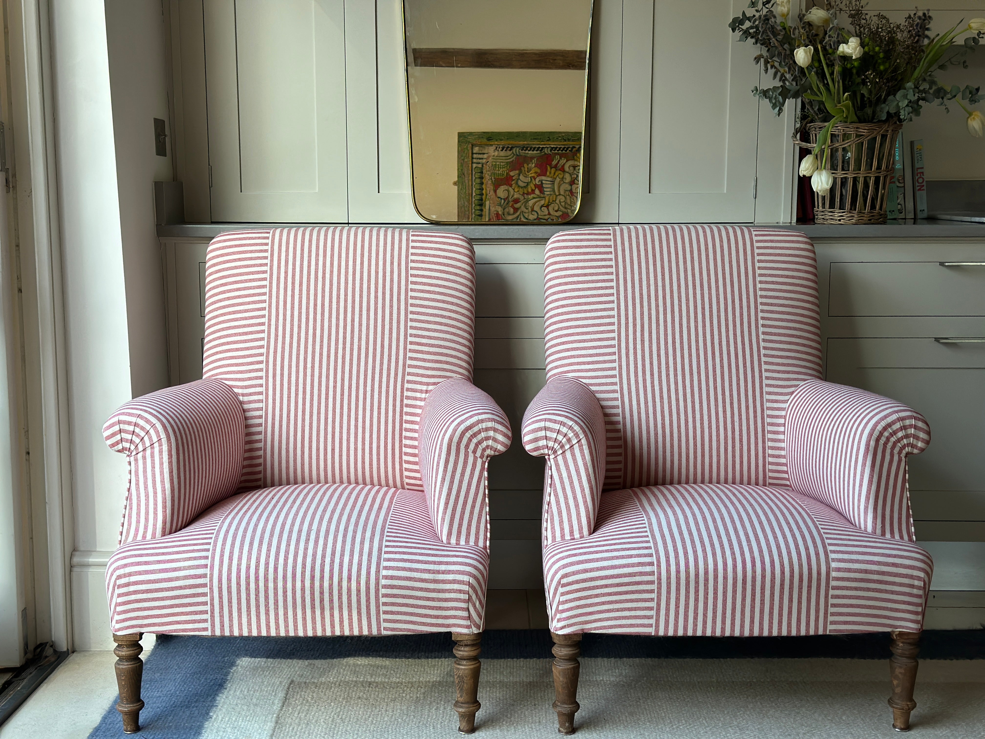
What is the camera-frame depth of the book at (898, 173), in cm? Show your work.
Opposite edges: (898, 133), (898, 219)
Physical size across the line of sight ≈ 25.0 cm
Size in the image = 219 − 133 = 86 px
Focal length ≈ 820 px
Distance from the camera = focal length × physical size ÷ size in the image = 820 × 25.0 ÷ 86 = 238.4 cm
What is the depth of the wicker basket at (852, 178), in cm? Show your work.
Opposite edges: (794, 142), (895, 142)
Physical size across the line of sight ≈ 25.5 cm
Size in the image = 895 − 794 = 101 px
Distance from the camera = focal length × physical size ÷ size in the image = 820 × 25.5 ÷ 101 = 207.0 cm
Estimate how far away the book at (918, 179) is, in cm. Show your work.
Opposite edges: (916, 140), (921, 218)
Physical size across the line of sight ≈ 23.0 cm
Size in the image = √((921 − 916)² + (218 − 140)²) = 78 px
Distance from the camera = focal length × physical size ÷ size in the image = 820 × 23.0 ÷ 78 = 241.8 cm
